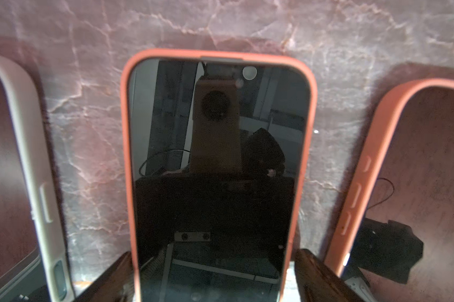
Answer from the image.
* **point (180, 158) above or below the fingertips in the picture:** above
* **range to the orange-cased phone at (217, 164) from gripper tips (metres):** 0.050
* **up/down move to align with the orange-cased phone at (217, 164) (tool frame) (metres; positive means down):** -0.049
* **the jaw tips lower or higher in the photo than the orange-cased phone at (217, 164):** lower
